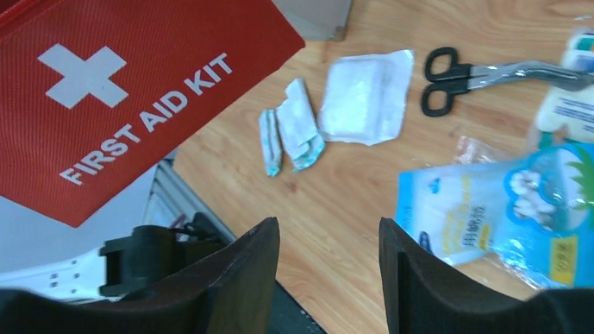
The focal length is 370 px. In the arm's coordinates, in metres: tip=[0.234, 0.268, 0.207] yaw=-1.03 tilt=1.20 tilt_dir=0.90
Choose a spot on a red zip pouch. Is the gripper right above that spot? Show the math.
Red zip pouch: at (124, 53)
Going straight down, the gripper lands at: (477, 235)
Gap right in the picture ≈ -0.073 m
Gap up in the picture ≈ 0.077 m
Picture right, in the arm's axes = (cos(yaw), sin(yaw)) = (cos(-1.03), sin(-1.03)) = (0.515, -0.857)
Picture up, in the arm's axes = (-sin(yaw), cos(yaw)) = (0.857, 0.515)
Move = gap right * picture right + gap up * picture up = -0.073 * (0.515, -0.857) + 0.077 * (0.857, 0.515) = (0.028, 0.102) m
Target = tip + move = (0.234, 0.268) + (0.028, 0.102) = (0.262, 0.370) m
Distance to move = sqrt(0.028^2 + 0.102^2) = 0.106 m
Lined up (within 0.02 m)? 0.106 >= 0.02, so no
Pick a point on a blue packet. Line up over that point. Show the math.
Blue packet: at (525, 209)
Going straight down, the gripper lands at: (477, 235)
Gap right in the picture ≈ 0.032 m
Gap up in the picture ≈ 0.016 m
Picture right, in the arm's axes = (cos(yaw), sin(yaw)) = (cos(-1.03), sin(-1.03)) = (0.515, -0.857)
Picture up, in the arm's axes = (-sin(yaw), cos(yaw)) = (0.857, 0.515)
Move = gap right * picture right + gap up * picture up = 0.032 * (0.515, -0.857) + 0.016 * (0.857, 0.515) = (0.030, -0.019) m
Target = tip + move = (0.234, 0.268) + (0.030, -0.019) = (0.264, 0.249) m
Distance to move = sqrt(0.030^2 + (-0.019)^2) = 0.036 m
Lined up before moving (within 0.02 m)? 0.036 >= 0.02, so no
